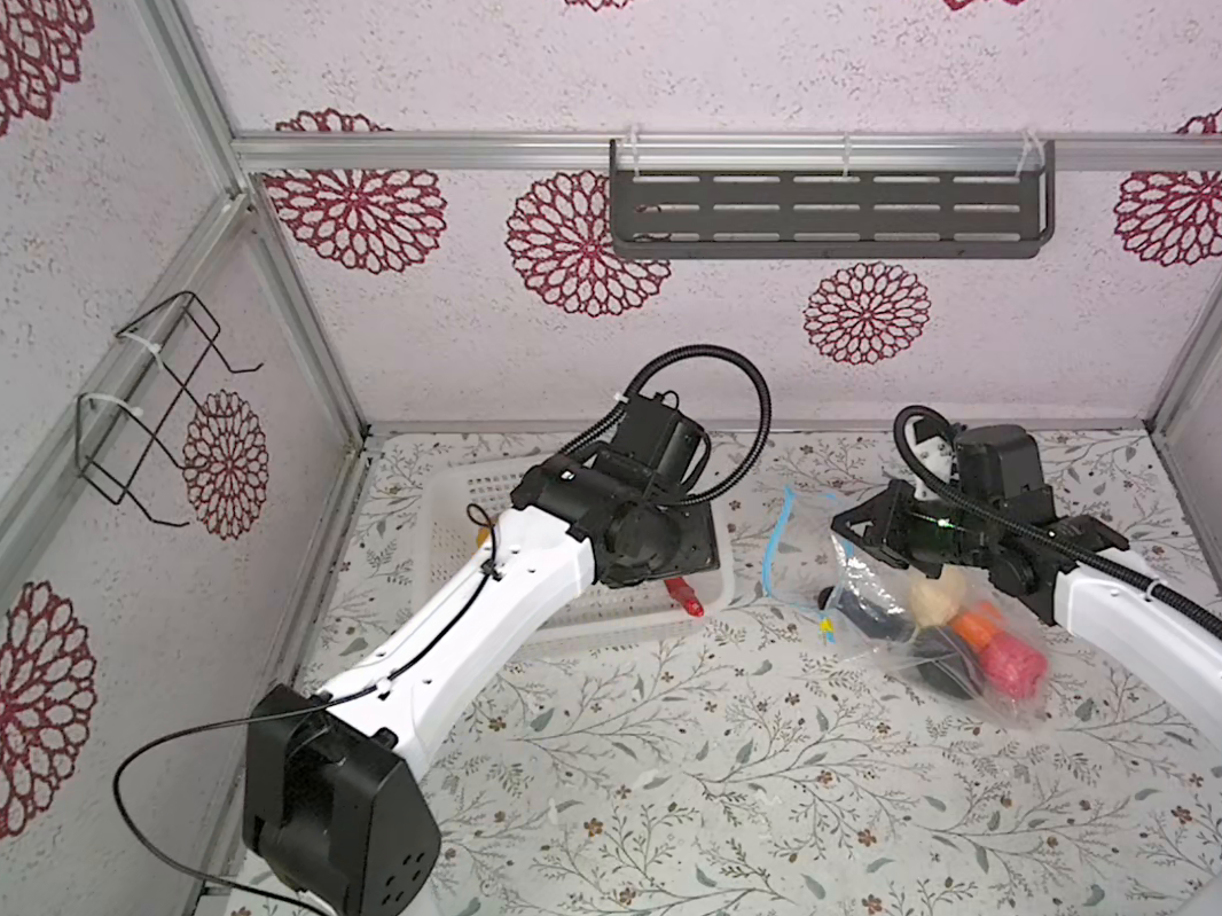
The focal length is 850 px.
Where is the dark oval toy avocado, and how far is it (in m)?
(952, 679), 0.882 m
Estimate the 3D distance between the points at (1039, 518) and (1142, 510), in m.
0.543
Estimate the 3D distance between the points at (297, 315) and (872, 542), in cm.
80.5
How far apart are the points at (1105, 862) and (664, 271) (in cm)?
83.7
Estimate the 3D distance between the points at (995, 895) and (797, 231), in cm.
72.3
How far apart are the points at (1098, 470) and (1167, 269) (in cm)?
27.5
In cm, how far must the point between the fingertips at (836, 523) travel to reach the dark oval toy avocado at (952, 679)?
20.4
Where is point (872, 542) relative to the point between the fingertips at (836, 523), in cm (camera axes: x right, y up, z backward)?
1.9, -1.6, 10.3
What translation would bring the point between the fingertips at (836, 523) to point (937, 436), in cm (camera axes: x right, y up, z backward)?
8.5, 8.2, 6.6
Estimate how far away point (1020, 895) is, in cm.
83.3
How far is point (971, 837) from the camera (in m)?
0.869
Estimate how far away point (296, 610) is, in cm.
109.2
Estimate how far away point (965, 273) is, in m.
1.099
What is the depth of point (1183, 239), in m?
1.059
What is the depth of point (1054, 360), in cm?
121.0
